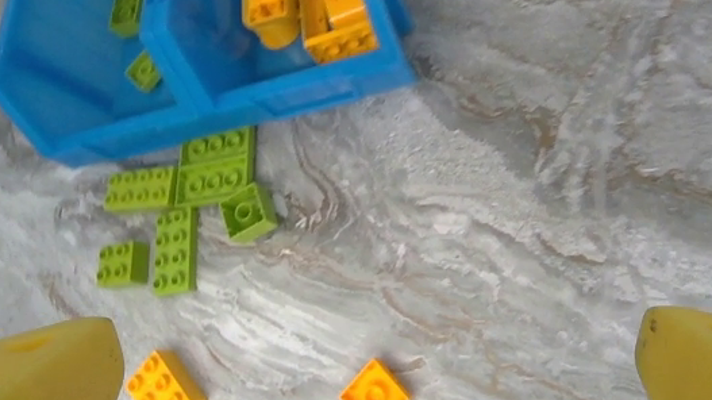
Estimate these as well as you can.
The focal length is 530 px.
Query: Along the gripper's pointing direction, would the green legos seen at (189,197) lie beyond a 21 centimetres advance?
Result: Yes
Query: Where is the green legos seen at (189,197) left-right relative to the gripper fingers, and how far?
Result: Left by 14.4 centimetres
